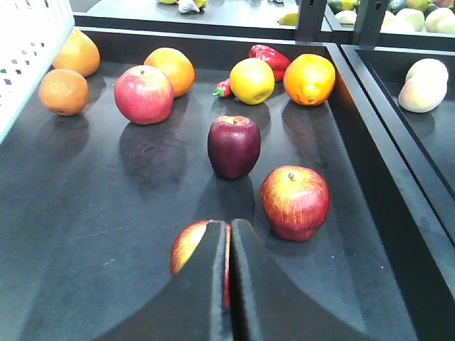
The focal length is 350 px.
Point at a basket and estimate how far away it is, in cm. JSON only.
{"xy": [35, 26], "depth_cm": 41.2}
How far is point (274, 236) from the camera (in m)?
0.41
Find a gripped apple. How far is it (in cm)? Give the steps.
Location: (294, 191)
Edge pixels: (295, 165), (295, 240)
Apparent size = 240 - 165 = 75 px
True size ≈ 8.4 cm
Distance = focal length · true size / apparent size = 350 · 8.4 / 75 = 39.2 cm
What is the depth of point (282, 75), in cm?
76.0
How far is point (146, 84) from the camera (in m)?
0.56
